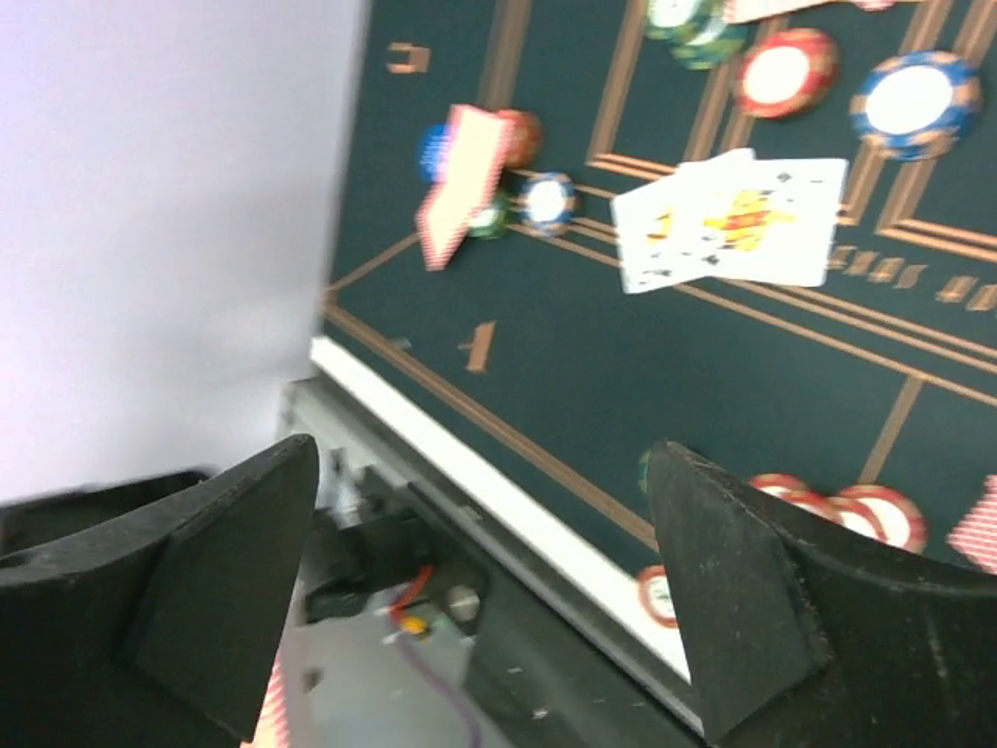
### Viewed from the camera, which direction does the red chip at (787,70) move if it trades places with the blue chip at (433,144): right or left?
left

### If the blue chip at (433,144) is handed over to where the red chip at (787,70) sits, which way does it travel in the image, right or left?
right

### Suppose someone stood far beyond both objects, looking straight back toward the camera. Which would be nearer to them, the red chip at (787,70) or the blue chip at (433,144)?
the blue chip

